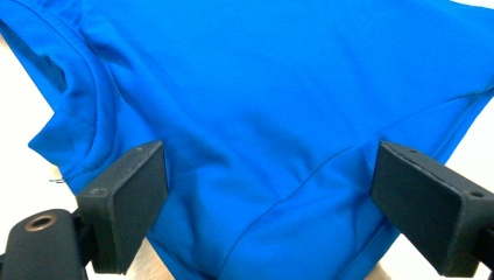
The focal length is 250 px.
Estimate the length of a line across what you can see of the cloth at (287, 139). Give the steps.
Real size ~ 18.3 cm
Opposite edges: (33, 139), (460, 139)
Size in the image = 460 - 33 = 427 px
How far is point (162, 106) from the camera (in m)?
0.120
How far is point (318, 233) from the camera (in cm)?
9.5
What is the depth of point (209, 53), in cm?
13.8
